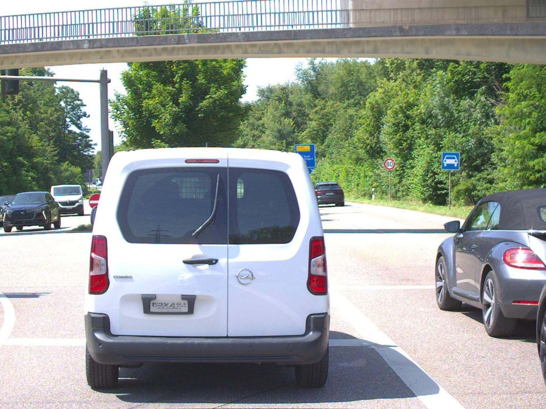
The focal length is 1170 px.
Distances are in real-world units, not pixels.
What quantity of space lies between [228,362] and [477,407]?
1.77 m

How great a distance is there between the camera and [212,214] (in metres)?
9.56

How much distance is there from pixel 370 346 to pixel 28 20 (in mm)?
30126

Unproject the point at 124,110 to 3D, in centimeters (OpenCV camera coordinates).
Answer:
(-623, -392, 4891)

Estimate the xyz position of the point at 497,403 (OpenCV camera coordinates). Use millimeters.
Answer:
(1584, 1398, 8285)

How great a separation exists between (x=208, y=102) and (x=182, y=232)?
1586 inches

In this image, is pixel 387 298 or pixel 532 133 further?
pixel 532 133

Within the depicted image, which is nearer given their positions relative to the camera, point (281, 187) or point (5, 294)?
point (281, 187)

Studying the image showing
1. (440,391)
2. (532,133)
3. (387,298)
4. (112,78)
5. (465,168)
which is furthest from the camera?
(465,168)

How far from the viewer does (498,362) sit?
10.2m

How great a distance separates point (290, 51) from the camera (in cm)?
3727

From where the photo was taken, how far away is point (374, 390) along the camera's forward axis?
28.2ft

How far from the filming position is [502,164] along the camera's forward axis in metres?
56.1

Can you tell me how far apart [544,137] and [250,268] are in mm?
39846

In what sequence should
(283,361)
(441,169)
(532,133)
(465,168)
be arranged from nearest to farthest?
(283,361) < (532,133) < (465,168) < (441,169)

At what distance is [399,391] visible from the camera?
28.6ft

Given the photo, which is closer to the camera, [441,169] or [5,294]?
[5,294]

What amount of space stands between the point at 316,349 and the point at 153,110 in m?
41.3

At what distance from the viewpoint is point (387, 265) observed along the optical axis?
22.6 meters

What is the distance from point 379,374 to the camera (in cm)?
956

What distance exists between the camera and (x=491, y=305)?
1206cm

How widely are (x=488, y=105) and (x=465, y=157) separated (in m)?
3.54

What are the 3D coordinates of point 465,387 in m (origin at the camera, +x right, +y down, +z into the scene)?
(1.46, 1.38, 8.90)
